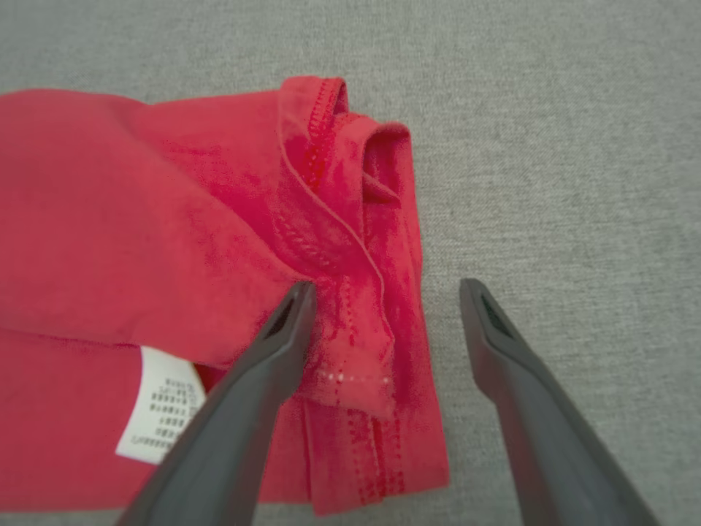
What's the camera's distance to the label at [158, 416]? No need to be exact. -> Somewhere near 10 centimetres.
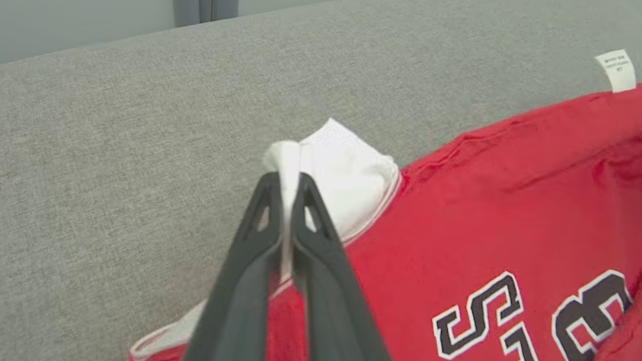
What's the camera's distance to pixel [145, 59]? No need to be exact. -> Somewhere near 27 centimetres.
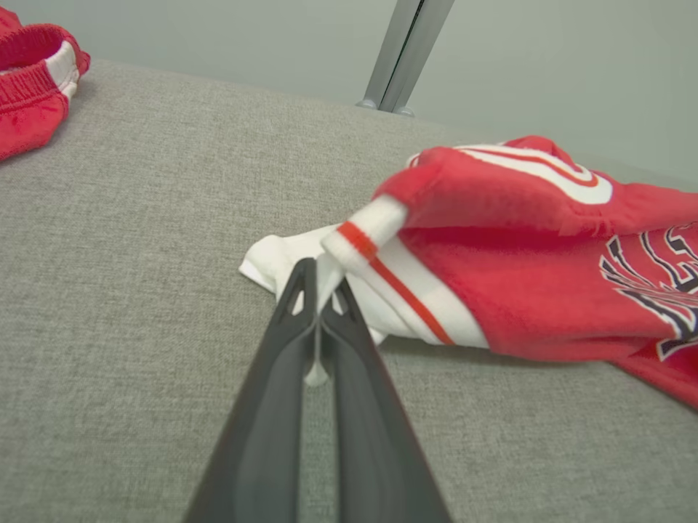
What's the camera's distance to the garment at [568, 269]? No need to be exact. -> Somewhere near 15 centimetres.
